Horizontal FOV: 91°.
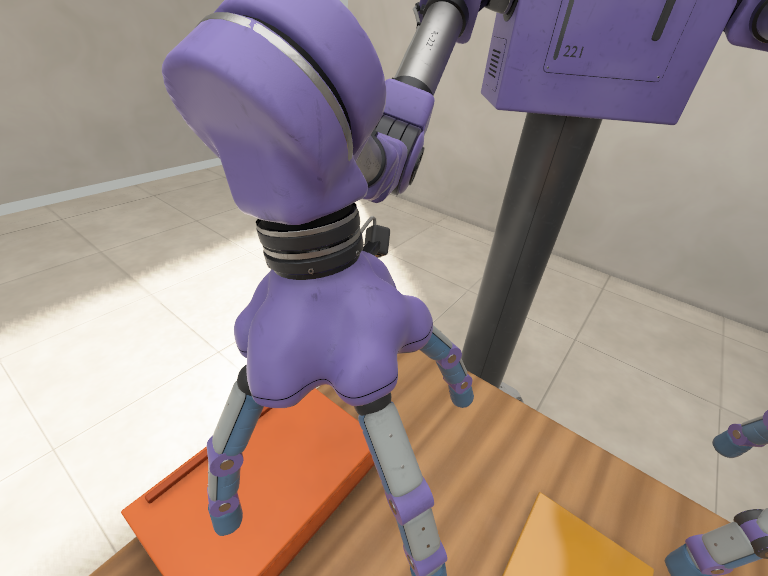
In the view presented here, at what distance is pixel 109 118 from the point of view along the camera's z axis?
287.6cm

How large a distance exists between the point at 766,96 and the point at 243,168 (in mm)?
2447

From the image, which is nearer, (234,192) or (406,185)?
(234,192)

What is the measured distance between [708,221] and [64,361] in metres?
3.128

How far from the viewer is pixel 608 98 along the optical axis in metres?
0.681

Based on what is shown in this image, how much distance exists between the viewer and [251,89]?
0.141 metres

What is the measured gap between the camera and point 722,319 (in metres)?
2.105

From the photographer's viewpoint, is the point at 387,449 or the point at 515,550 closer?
the point at 387,449

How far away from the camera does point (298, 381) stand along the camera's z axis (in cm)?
21.0

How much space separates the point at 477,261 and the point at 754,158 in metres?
1.393

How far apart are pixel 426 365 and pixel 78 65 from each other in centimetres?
342.1

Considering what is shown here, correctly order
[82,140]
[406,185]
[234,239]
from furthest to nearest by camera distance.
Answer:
[82,140], [234,239], [406,185]

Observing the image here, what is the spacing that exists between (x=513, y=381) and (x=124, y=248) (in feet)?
7.560

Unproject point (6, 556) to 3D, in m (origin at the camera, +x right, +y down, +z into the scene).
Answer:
(-1.010, 0.718, 1.005)

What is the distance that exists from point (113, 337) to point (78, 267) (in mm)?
710

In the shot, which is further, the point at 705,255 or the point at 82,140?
the point at 82,140

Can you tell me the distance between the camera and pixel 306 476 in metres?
0.391

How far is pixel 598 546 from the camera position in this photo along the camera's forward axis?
0.394 m

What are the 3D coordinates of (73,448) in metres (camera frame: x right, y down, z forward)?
(-1.036, 0.536, 1.254)

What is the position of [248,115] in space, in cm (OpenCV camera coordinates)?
(-5.6, -7.1, 15.4)

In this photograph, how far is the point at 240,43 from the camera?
0.468 feet

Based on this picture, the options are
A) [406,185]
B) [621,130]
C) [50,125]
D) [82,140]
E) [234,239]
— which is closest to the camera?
[406,185]

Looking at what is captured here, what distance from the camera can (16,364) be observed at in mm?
1514
